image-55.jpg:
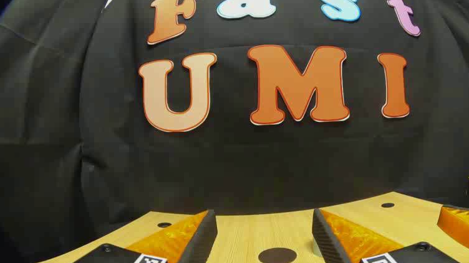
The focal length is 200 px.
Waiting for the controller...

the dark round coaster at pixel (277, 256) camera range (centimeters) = 36.2
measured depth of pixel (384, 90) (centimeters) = 59.2
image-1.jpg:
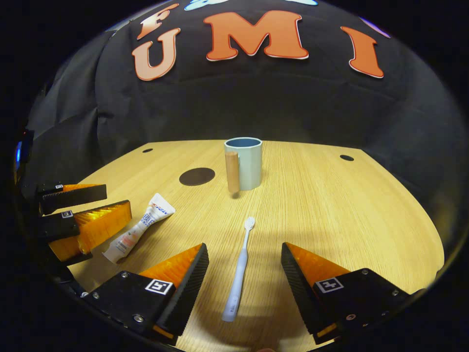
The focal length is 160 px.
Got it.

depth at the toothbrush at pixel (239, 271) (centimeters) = 14.1
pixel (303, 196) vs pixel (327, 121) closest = pixel (303, 196)
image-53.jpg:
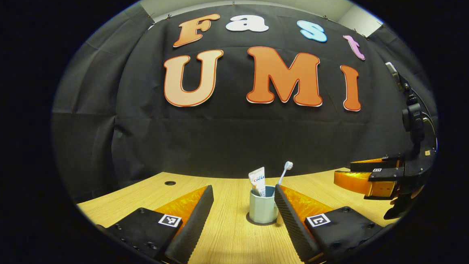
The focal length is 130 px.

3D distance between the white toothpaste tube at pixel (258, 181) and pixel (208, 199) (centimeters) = 16.4
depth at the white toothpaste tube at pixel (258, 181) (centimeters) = 26.3
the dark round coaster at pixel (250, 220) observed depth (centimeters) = 28.0
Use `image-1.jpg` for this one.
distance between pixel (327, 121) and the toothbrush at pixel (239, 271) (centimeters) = 60.2
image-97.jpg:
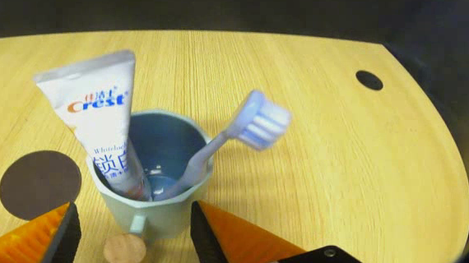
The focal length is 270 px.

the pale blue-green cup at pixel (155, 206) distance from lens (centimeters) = 12.8
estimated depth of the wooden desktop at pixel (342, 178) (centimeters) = 27.7
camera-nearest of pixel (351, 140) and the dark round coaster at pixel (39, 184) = dark round coaster at pixel (39, 184)
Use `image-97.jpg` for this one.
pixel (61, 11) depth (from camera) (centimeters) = 31.2
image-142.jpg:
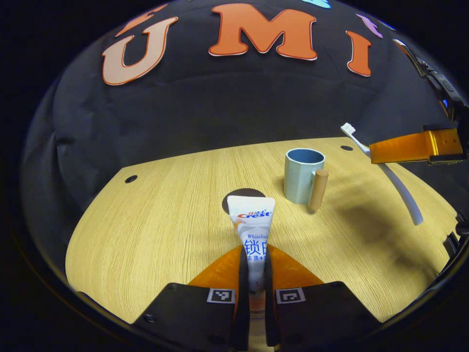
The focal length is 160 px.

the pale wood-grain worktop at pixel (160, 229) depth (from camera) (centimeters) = 30.6
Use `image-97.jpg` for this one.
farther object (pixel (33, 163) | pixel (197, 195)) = pixel (33, 163)
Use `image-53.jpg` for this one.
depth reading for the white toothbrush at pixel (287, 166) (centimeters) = 28.2
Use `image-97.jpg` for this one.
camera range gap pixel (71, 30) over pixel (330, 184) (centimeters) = 8.4
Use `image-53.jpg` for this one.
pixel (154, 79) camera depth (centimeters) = 56.6
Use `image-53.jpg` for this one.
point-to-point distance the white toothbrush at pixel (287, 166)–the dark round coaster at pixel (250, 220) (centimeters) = 20.5
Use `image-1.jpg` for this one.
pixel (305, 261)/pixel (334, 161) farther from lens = pixel (334, 161)
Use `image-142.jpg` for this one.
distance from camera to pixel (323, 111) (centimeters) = 55.7
